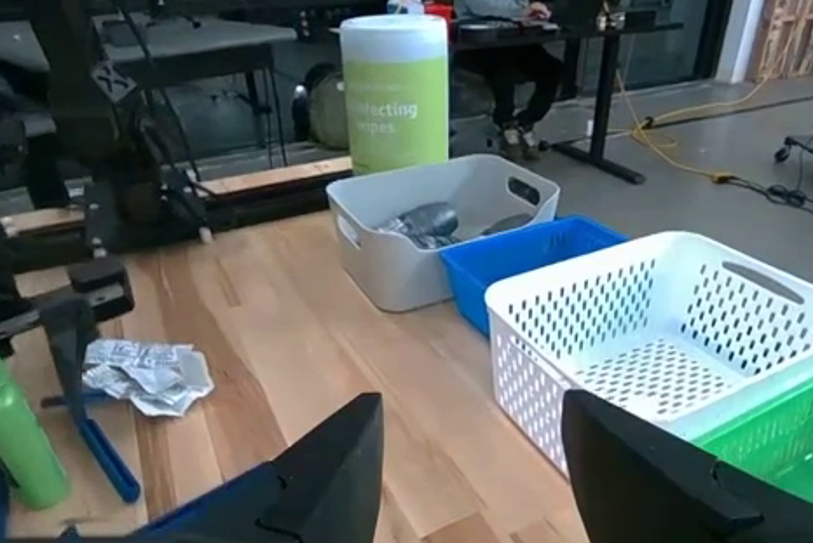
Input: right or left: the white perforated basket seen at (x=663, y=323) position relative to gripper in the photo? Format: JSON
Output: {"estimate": "right"}
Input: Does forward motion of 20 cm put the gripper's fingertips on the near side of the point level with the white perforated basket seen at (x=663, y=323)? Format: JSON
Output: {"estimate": true}
